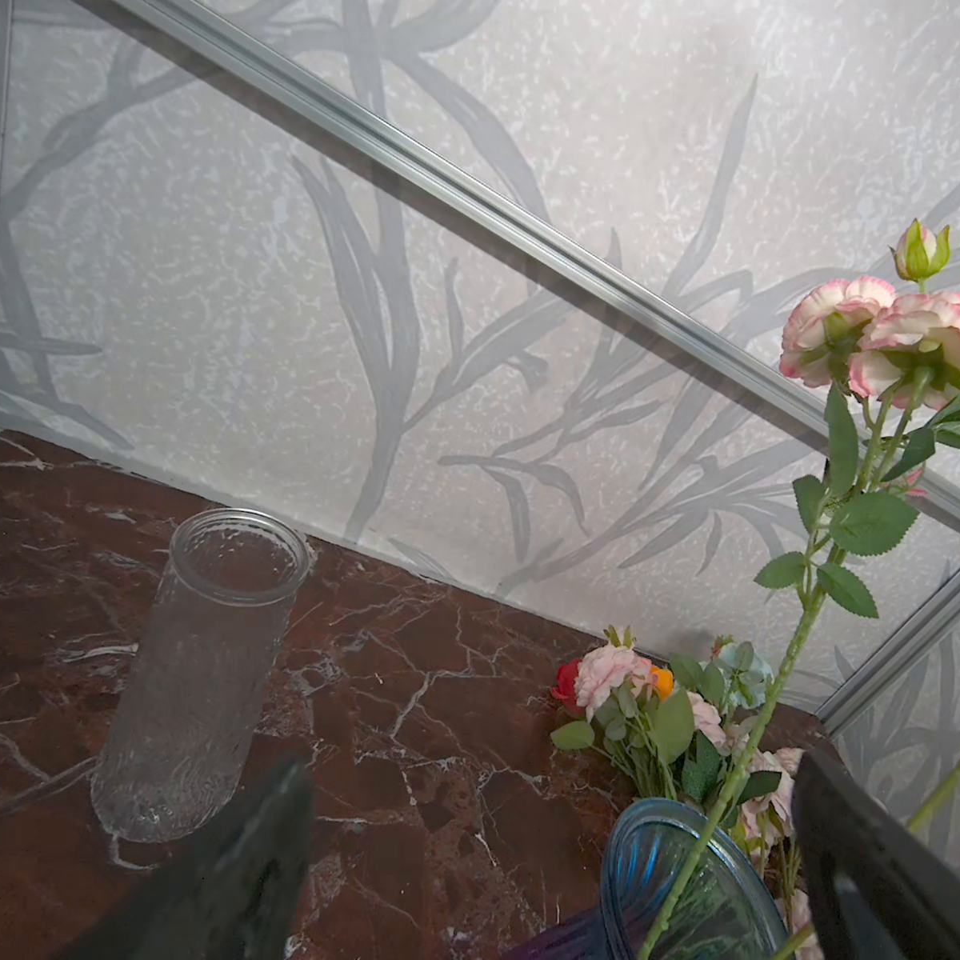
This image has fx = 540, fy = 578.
**Question:** How far sideways, vertically and forward or back is the frilly pink bloom located at (945,322) from the tool tip? Write numbers in words.
**Answer:** twenty-one centimetres right, three centimetres up and twenty-two centimetres forward

**Question:** Along the gripper's pointing direction, would the pink flower located at (838,308) lie beyond a 10 centimetres advance? (yes/no)
**Answer:** yes

**Question:** Operator question: how far should I jog the arm left/right and up/down to center on the pink flower located at (838,308)? Write numbers in words.
**Answer:** nineteen centimetres right and two centimetres up

**Question:** How far is the vase located at (726,922) in front of your fingers, counting only the direction they point? Write numbers in words.
**Answer:** eight centimetres

**Question:** For the vase located at (726,922), give the up-or-down offset from the gripper's boresight in the wrist image. Write numbers in words.
**Answer:** twenty-one centimetres down

